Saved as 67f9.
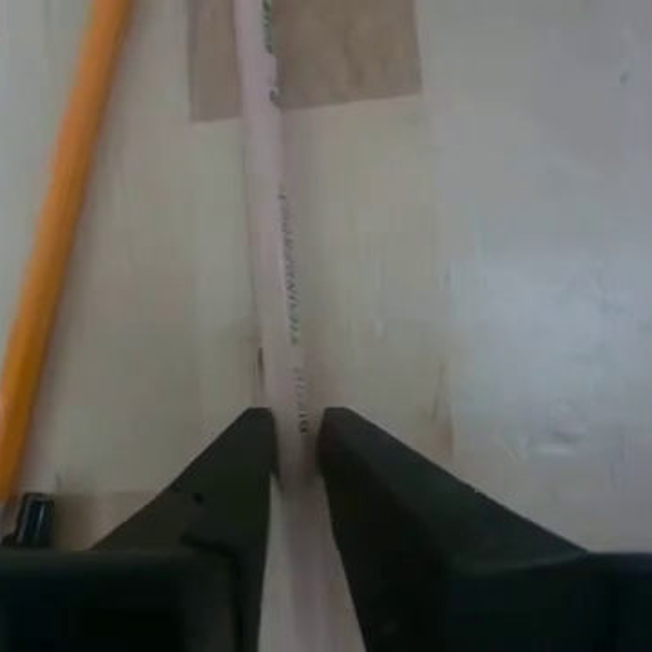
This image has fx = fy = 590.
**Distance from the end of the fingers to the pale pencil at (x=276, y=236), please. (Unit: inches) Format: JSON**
{"result_in": 1.4}

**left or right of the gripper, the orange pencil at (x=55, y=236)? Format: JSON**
{"result": "left"}

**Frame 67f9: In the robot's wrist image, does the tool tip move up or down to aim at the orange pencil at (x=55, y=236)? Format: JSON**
{"result": "up"}

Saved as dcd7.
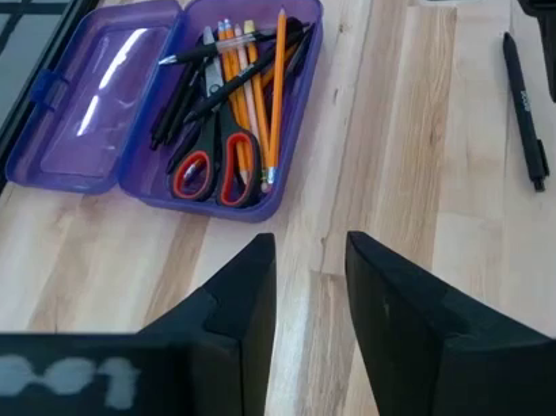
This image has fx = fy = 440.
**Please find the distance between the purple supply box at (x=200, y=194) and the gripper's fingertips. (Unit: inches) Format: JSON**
{"result_in": 9.5}

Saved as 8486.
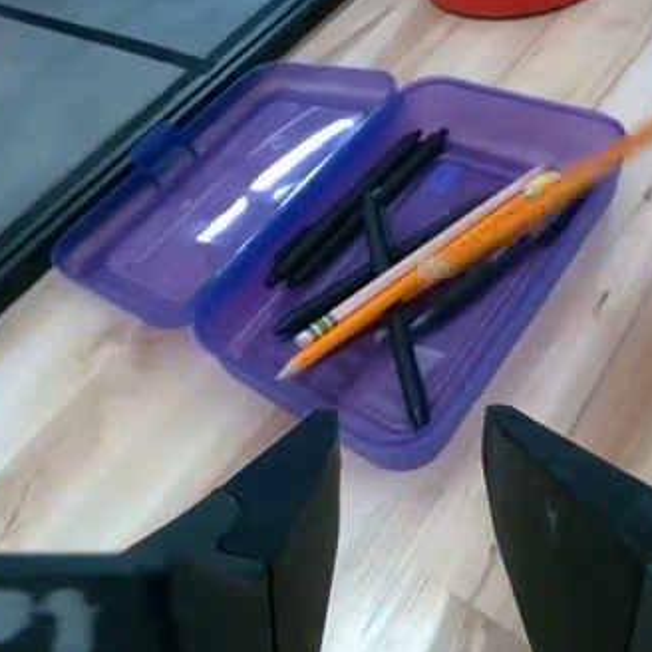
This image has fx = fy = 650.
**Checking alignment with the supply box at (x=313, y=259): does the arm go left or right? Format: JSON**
{"result": "left"}

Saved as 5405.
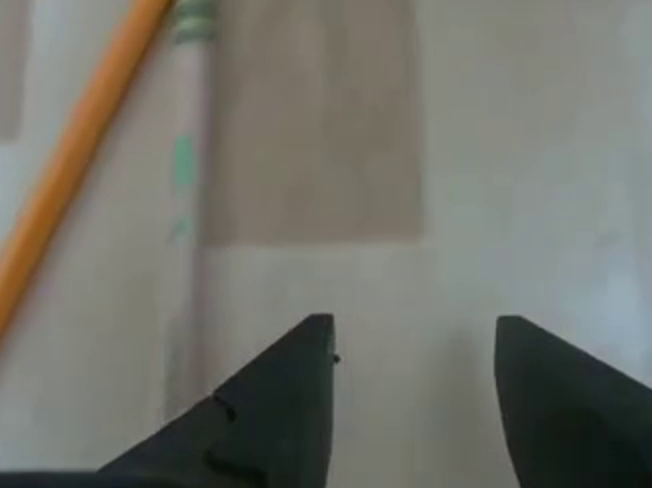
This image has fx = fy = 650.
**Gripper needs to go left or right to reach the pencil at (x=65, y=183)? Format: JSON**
{"result": "left"}

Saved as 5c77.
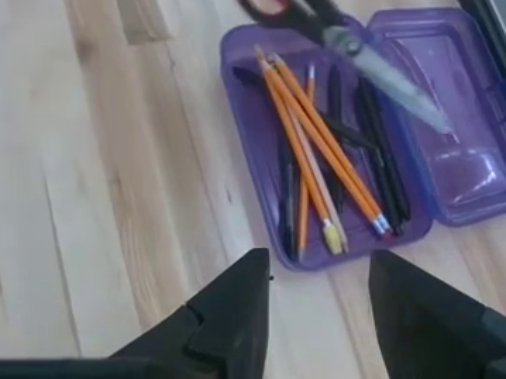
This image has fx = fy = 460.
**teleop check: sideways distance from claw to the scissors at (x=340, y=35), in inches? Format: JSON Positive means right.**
{"right_in": 1.2}

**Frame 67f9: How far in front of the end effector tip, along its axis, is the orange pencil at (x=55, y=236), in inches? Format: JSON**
{"result_in": 0.7}

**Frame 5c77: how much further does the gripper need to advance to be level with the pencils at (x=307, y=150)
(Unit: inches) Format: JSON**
{"result_in": 11.1}

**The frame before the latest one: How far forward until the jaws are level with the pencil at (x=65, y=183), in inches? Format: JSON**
{"result_in": 1.5}

